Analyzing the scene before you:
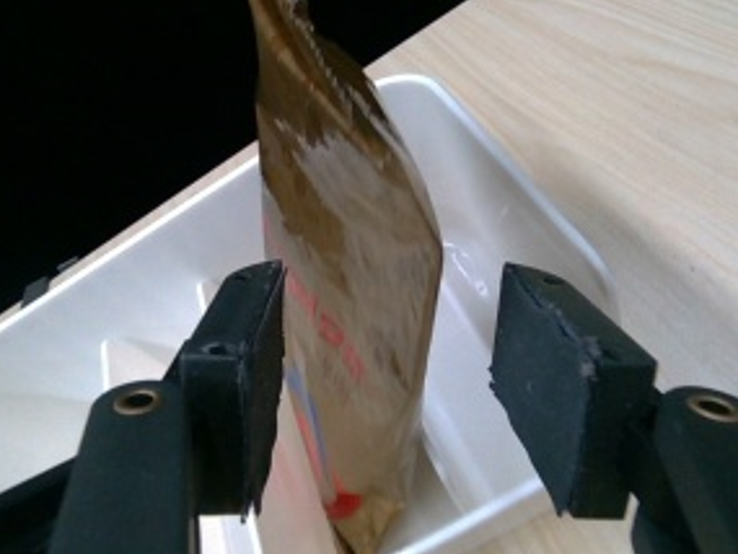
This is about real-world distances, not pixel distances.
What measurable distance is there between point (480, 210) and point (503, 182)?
6.1 centimetres

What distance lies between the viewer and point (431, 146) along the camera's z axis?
22.8 cm

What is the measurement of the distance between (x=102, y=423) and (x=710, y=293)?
218 millimetres

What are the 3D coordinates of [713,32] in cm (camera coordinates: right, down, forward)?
(16.9, -12.1, 28.3)

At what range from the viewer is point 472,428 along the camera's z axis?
222 mm

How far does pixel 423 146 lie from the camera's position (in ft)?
0.758

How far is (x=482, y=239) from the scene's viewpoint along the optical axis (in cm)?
24.9

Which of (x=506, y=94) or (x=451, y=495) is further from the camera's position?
(x=506, y=94)

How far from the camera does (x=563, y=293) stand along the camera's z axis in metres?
0.091

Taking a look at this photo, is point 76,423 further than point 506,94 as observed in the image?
No

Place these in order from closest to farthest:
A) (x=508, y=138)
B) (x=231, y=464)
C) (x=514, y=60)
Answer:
1. (x=231, y=464)
2. (x=508, y=138)
3. (x=514, y=60)

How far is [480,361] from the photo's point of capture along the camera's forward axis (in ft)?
0.775

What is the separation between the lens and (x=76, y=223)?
1005 millimetres

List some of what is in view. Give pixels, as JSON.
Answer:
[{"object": "brown pouch", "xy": [345, 265]}]

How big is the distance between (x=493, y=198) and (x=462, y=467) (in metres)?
0.101

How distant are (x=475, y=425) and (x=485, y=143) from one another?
0.361 feet

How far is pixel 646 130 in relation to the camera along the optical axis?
26.6cm

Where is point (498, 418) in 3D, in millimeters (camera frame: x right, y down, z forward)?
(49, 54, 221)
